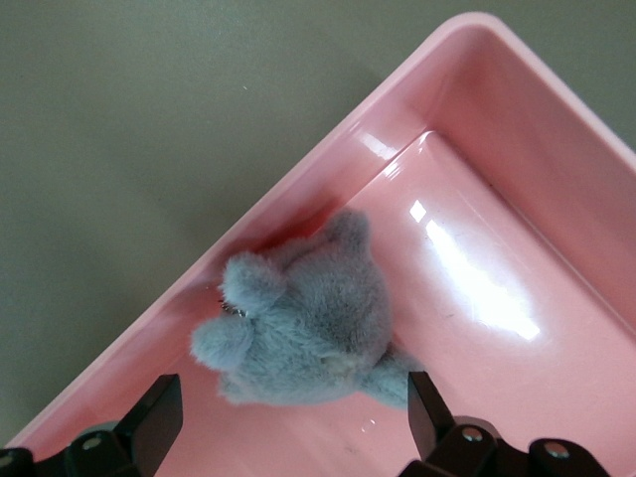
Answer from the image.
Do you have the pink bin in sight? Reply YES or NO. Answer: YES
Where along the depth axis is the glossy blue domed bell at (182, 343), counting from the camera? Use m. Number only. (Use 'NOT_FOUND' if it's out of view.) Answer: NOT_FOUND
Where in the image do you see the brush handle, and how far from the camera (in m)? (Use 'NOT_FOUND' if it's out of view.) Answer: NOT_FOUND
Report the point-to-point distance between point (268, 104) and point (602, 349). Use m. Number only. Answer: 0.239
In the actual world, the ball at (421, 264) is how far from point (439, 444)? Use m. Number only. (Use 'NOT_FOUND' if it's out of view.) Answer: NOT_FOUND
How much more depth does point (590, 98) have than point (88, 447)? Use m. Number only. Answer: 0.108
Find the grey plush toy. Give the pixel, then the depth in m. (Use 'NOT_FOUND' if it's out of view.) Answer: (308, 323), 0.161m
